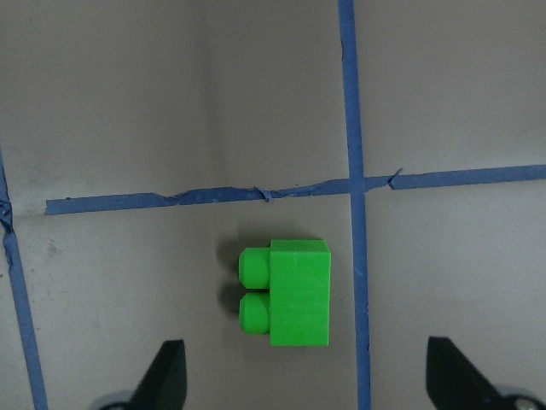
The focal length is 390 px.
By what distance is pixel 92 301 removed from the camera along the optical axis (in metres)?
0.28

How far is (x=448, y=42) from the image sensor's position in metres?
0.25

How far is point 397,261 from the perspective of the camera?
278 millimetres

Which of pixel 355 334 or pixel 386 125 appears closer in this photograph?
pixel 386 125

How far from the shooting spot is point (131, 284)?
27.6cm

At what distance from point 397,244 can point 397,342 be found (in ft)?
0.24

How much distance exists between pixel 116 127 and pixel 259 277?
135 millimetres

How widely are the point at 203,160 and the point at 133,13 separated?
10.1 centimetres

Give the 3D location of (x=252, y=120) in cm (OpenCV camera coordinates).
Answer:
(-1.7, -5.4, 25.9)

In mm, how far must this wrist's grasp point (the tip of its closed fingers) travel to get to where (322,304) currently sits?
90

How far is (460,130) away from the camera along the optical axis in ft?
0.86

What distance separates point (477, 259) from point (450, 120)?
99mm

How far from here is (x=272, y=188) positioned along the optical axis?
0.27m

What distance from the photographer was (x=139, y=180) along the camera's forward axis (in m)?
0.26

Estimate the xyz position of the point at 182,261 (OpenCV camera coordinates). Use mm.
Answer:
(-67, 41, 274)

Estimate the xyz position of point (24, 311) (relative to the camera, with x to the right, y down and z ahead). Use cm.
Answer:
(-18.0, 7.7, 27.8)

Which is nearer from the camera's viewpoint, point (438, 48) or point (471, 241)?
point (438, 48)

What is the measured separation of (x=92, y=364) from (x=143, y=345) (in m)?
0.04

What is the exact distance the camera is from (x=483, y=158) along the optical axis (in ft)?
0.87

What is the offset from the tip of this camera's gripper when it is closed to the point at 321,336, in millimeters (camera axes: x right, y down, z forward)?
(17, 26, 91)

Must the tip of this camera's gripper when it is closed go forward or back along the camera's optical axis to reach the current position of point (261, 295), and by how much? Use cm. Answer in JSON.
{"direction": "forward", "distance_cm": 10.1}

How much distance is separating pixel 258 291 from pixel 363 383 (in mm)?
107

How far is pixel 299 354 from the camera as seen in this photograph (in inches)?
11.34

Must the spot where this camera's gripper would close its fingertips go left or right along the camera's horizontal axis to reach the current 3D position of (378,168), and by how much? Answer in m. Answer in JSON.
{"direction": "right", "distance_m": 0.057}

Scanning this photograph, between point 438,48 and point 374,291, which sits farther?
point 374,291
